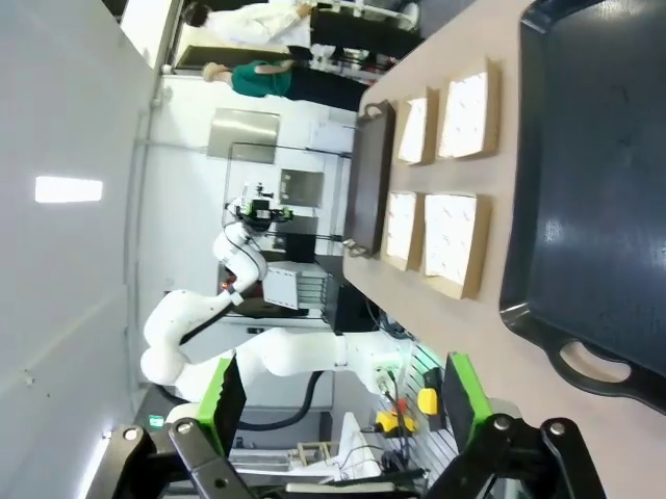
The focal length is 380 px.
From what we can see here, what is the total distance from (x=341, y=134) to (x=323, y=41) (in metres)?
2.209

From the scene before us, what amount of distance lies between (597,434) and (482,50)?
0.533m

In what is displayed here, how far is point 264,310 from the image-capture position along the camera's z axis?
421.0cm

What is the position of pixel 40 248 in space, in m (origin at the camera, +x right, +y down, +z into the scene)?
(-2.020, -0.067, 2.036)

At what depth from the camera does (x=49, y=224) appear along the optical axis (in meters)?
2.139

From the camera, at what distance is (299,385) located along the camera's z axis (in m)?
4.380

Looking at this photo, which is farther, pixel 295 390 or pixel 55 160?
pixel 295 390

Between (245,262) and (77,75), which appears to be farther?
(77,75)

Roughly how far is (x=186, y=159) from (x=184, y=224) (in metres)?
0.762

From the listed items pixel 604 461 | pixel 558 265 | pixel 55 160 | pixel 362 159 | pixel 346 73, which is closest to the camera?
pixel 604 461

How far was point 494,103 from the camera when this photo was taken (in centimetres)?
45.7

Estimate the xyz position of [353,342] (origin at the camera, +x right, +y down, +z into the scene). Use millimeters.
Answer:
(53, 232, 1026)

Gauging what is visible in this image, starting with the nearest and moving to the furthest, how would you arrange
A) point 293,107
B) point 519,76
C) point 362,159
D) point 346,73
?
point 519,76 < point 362,159 < point 346,73 < point 293,107

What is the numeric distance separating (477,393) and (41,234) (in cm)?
282.5

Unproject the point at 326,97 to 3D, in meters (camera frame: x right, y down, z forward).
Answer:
(-0.062, -1.247, 2.732)

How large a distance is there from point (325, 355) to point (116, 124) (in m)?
3.294

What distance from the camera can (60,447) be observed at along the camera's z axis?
218.3 cm

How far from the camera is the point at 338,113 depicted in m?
4.319

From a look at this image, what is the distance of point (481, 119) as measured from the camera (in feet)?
1.534

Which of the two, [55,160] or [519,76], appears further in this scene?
[55,160]

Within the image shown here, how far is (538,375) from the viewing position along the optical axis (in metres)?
0.358

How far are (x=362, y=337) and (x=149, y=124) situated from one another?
163.15 inches

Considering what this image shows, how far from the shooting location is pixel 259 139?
4.235m
